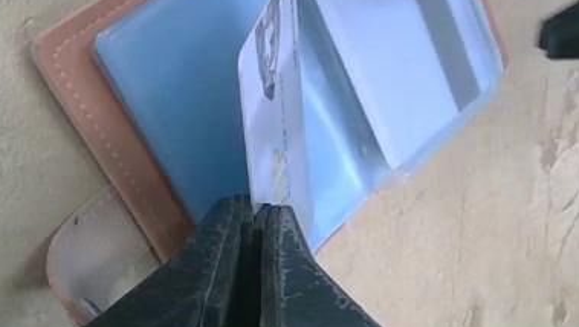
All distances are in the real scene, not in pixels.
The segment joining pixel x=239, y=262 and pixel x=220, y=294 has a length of 2.0 centimeters.
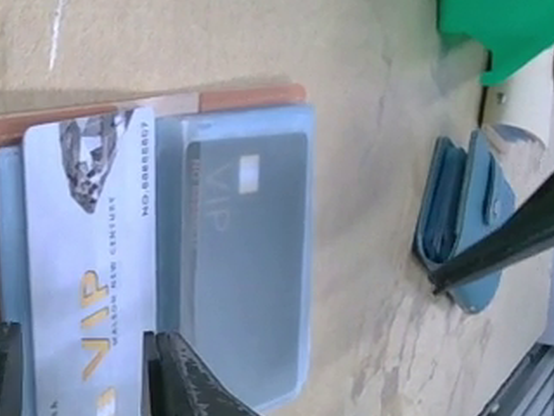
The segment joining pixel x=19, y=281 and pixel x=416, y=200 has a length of 28.5 centimeters.
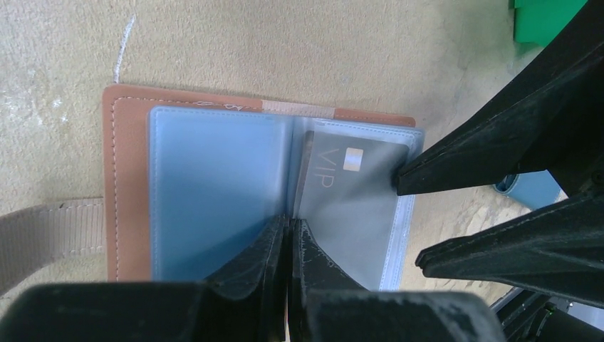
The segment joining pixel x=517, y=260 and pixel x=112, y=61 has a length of 15.9 centimeters.
